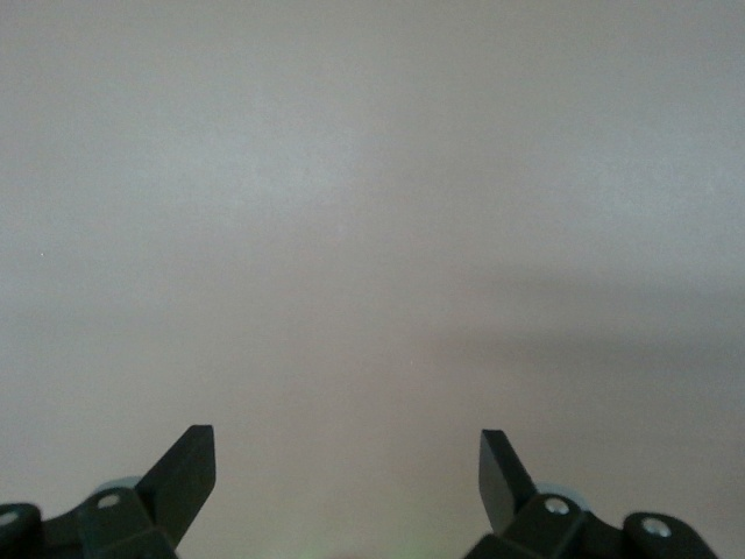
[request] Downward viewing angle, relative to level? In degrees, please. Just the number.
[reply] 82
